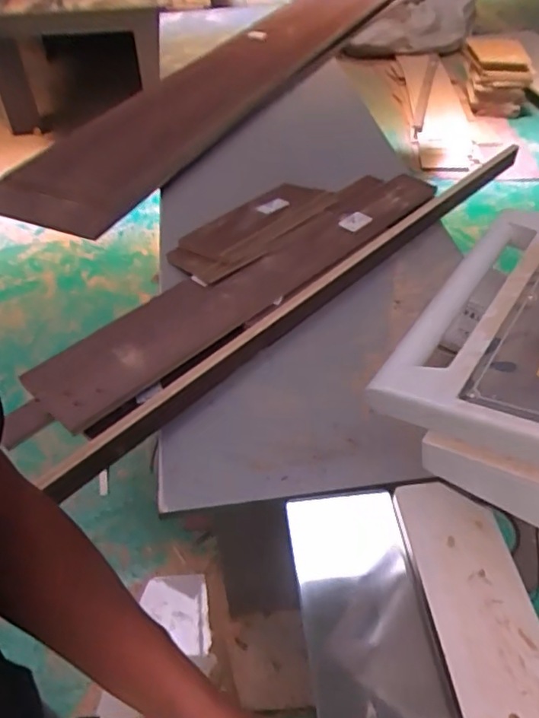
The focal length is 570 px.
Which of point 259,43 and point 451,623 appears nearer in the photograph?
point 451,623

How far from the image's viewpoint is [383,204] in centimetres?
119.8

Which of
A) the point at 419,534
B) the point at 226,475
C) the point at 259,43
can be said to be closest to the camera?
the point at 419,534

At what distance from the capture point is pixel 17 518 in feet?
1.468

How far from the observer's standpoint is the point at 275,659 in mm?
1408

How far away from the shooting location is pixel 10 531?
43.4 centimetres

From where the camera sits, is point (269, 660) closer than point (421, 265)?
No

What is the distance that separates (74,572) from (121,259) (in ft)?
8.215

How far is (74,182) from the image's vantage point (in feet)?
4.170

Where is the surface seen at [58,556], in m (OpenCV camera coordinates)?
(-0.173, 0.162, 0.465)

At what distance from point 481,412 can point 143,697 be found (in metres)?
0.359

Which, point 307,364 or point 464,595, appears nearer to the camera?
point 464,595

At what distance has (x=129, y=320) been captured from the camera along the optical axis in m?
0.959

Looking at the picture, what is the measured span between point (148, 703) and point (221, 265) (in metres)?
0.739

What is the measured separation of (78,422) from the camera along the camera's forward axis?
78.4 cm

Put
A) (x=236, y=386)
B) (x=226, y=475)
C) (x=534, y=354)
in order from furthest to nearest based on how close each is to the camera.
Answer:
(x=236, y=386) > (x=226, y=475) > (x=534, y=354)

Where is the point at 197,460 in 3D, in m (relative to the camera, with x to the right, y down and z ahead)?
(-0.101, 0.143, 0.801)

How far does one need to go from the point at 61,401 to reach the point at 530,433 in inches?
24.78

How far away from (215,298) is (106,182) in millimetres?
484

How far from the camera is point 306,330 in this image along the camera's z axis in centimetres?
97.3

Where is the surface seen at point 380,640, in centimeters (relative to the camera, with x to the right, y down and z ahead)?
(16.6, 42.2, 85.2)

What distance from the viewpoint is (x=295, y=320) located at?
0.968 meters

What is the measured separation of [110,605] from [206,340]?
1.612 ft
